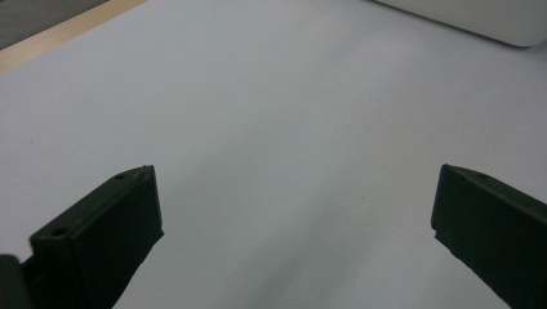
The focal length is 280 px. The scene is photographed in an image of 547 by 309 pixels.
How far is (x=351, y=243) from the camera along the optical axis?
0.169m

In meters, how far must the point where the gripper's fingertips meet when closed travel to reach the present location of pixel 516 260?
0.070

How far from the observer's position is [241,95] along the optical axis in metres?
0.249

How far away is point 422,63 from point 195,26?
0.793ft

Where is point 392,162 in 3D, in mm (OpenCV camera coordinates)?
(85, 6, 200)

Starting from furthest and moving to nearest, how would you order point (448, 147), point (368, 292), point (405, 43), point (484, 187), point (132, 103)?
point (405, 43) > point (132, 103) > point (448, 147) > point (368, 292) > point (484, 187)

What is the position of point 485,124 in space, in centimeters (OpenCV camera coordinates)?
(16.4, -2.4, 21.4)

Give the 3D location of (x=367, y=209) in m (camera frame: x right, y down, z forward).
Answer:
(0.061, 0.035, 0.182)

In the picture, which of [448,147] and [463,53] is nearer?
[448,147]

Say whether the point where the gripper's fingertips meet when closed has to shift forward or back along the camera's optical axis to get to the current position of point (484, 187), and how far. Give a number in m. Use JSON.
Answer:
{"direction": "back", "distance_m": 0.037}

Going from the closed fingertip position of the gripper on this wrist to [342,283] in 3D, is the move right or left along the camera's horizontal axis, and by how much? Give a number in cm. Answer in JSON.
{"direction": "right", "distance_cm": 2.9}

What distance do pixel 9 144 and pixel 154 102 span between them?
0.118 meters

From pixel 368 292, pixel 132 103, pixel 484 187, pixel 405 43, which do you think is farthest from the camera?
pixel 405 43

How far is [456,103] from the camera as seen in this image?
0.228m

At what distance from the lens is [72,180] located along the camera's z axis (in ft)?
0.677

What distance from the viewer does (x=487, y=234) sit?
76 mm

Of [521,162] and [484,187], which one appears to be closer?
[484,187]

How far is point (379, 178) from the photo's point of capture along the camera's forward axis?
7.62 inches

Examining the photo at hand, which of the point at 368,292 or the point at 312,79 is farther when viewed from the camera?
the point at 312,79

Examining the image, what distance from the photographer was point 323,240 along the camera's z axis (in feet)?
0.564

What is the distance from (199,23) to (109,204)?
0.304 m

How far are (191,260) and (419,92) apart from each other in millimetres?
222

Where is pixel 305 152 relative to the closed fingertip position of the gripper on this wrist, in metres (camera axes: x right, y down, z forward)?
(0.014, -0.009, 0.096)

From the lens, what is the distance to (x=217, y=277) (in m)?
0.163

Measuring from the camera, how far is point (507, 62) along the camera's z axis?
0.251 m

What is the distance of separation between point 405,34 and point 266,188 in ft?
0.733

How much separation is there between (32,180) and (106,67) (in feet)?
0.429
